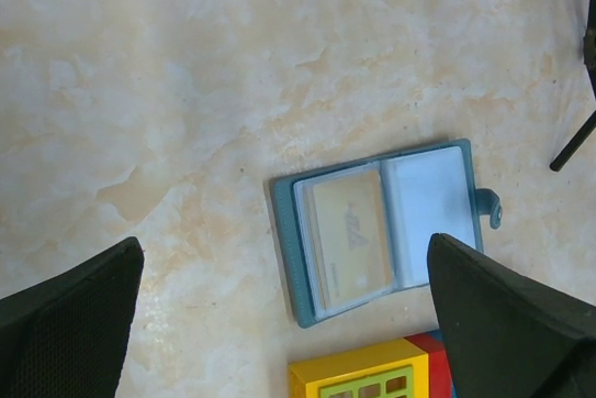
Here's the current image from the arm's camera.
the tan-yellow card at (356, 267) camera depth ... 33.3 cm
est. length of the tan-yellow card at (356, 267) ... 8.6 cm
